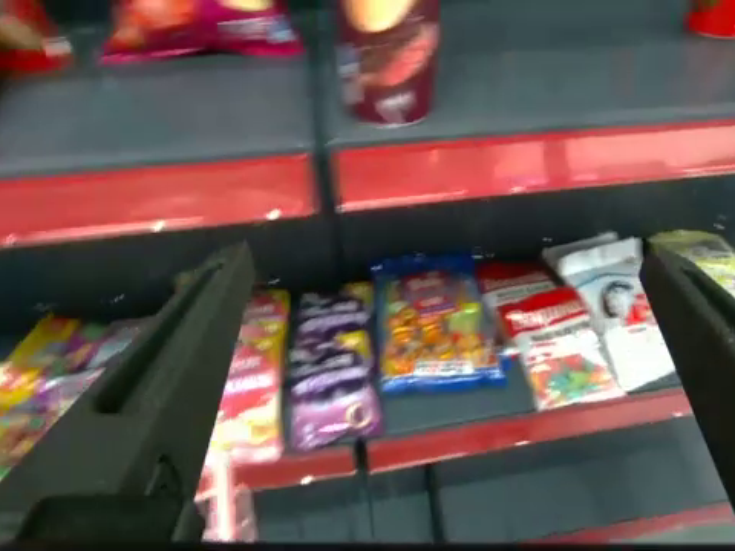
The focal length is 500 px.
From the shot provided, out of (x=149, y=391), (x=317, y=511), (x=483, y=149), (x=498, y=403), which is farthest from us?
(x=317, y=511)

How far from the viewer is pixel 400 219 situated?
75.4cm

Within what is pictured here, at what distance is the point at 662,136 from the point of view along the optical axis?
336 millimetres

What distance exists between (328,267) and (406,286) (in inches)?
5.28

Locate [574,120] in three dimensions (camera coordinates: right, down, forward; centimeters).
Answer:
(14.3, -10.7, 33.2)

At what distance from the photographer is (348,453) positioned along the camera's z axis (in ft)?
2.02

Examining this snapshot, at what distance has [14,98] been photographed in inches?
16.14

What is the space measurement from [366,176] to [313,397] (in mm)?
395

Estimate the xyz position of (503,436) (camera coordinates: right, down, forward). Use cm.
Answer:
(17.9, 21.4, 63.6)

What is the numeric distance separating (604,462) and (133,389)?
1.10m

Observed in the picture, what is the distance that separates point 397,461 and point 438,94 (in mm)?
455

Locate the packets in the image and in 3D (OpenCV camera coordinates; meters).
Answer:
(429,331), at (0.089, 0.079, 0.691)

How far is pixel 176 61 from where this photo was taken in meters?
0.46

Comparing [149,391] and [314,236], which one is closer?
[149,391]

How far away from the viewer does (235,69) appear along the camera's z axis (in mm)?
431

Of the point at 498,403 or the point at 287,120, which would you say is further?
the point at 498,403

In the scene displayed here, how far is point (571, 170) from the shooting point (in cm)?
34.1

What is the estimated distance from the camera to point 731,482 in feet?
0.28
